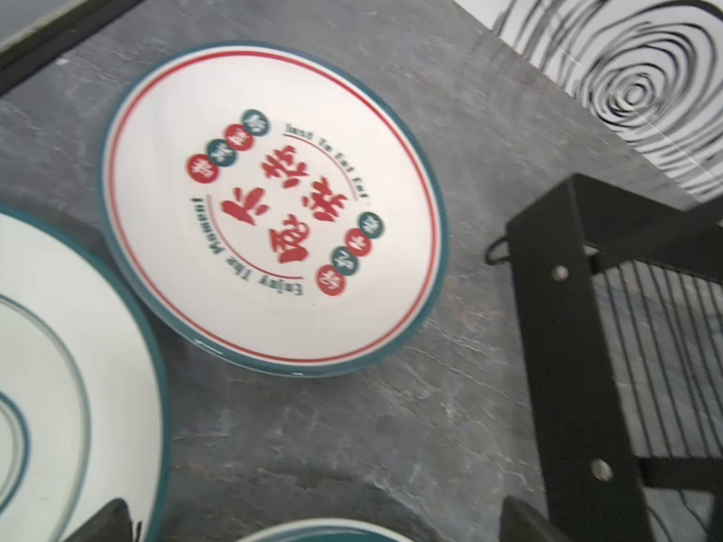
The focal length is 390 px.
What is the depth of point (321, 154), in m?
0.263
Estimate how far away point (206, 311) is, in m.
0.195
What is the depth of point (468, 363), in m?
0.248
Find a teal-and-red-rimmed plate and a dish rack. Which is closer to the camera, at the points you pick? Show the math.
Teal-and-red-rimmed plate: at (272, 202), depth ≈ 23.8 cm
Dish rack: at (705, 377), depth ≈ 31.9 cm
Compare the depths: 23.8 < 31.9
Answer: teal-and-red-rimmed plate
